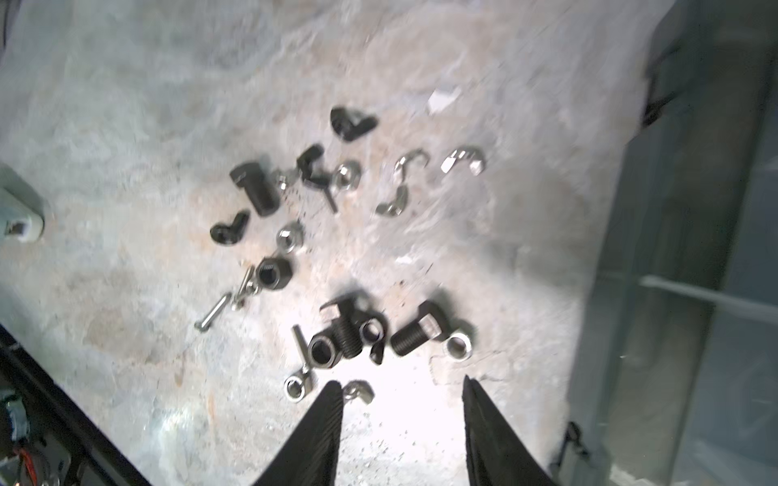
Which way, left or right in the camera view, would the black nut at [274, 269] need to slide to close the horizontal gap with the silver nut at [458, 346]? Right
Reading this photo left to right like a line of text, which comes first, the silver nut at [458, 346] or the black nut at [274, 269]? The black nut
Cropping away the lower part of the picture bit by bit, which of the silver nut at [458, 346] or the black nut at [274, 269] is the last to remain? The black nut
